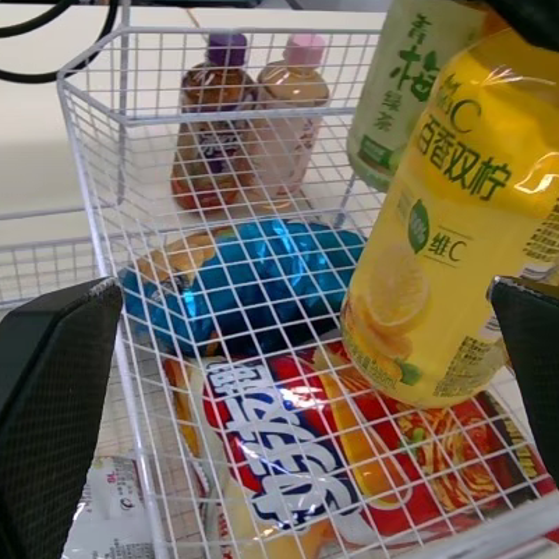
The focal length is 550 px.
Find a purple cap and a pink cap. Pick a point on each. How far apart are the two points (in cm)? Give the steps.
Purple cap: at (227, 49), depth ≈ 39.7 cm
Pink cap: at (304, 52), depth ≈ 42.5 cm
Difference across the image ≈ 5.9 cm
Depth difference = 42.5 - 39.7 = 2.8 cm
Straight-line distance = √(difference across the image² + depth difference²) = √(5.9² + 2.8²) = 6.5 cm
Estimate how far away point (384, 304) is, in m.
0.200
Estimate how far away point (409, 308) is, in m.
0.188
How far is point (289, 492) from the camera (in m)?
0.237
